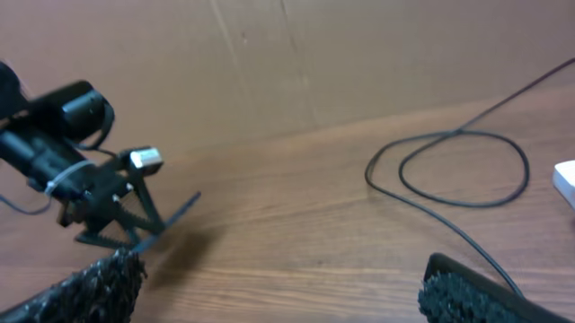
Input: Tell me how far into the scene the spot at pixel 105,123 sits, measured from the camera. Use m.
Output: 0.388 metres
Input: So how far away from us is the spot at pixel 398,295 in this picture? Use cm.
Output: 28.2 centimetres
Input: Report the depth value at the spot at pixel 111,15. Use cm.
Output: 65.1 centimetres
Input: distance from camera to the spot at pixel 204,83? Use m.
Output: 0.683 metres
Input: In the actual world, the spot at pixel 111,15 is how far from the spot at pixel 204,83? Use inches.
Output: 9.9 inches
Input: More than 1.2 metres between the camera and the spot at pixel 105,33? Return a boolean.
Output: False
